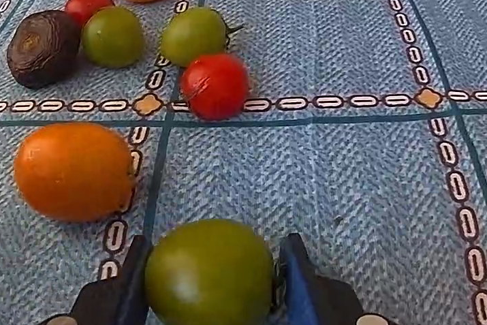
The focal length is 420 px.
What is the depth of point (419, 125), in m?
0.16
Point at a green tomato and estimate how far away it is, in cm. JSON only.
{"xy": [211, 269], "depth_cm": 9.3}
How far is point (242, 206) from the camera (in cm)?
14.6
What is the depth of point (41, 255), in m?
0.14
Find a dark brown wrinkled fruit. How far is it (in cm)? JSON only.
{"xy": [41, 54], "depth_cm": 18.2}
